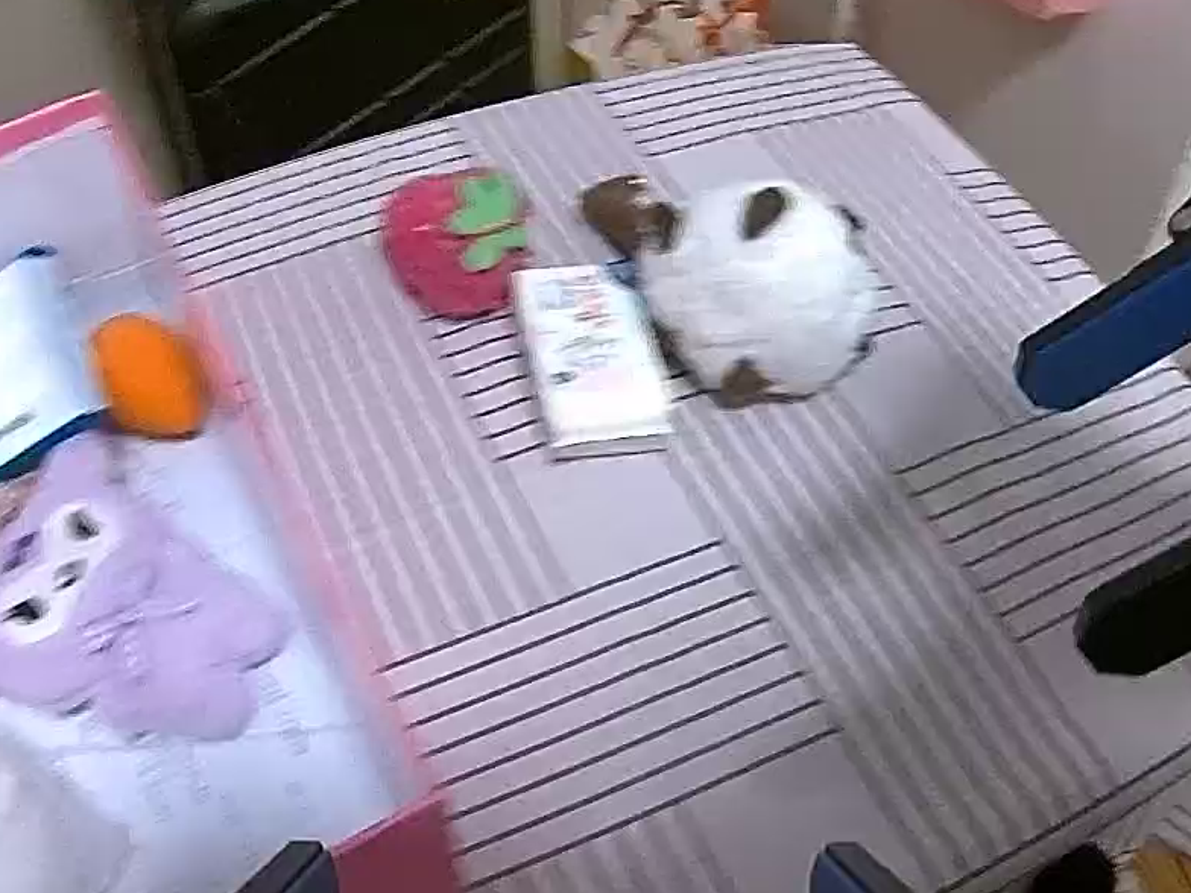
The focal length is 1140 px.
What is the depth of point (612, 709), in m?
0.342
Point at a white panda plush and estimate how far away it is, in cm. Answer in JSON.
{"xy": [757, 283], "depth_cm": 36.0}
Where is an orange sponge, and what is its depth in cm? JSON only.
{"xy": [149, 372], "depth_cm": 37.1}
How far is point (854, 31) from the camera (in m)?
1.220
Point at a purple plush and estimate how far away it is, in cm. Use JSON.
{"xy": [97, 605], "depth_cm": 31.6}
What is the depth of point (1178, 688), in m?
0.343
